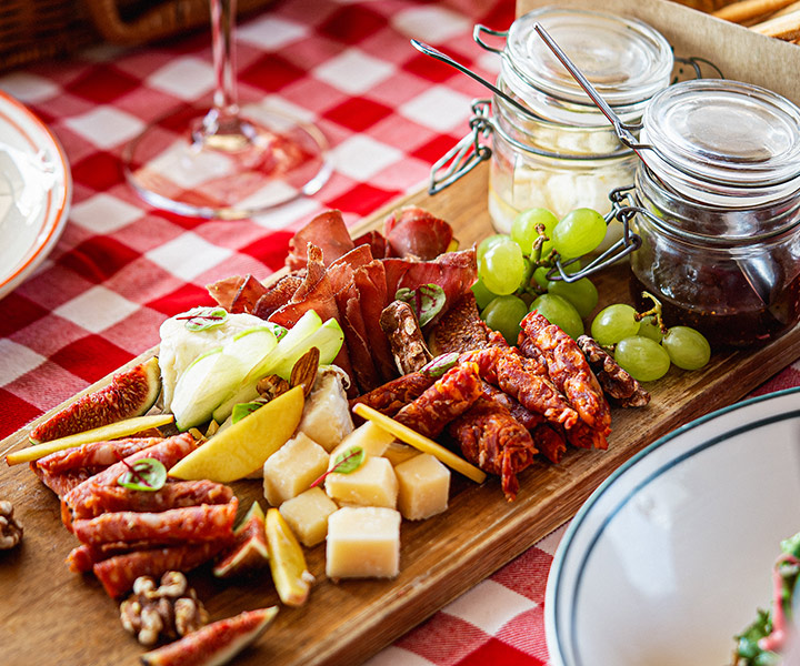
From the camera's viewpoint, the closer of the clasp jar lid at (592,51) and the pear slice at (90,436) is the pear slice.
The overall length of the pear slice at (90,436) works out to 0.07 m.
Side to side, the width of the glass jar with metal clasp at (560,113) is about 0.09 m.
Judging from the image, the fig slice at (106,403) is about 0.06 m long.
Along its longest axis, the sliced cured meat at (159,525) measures 0.06 m.
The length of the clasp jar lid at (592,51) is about 0.07 m.
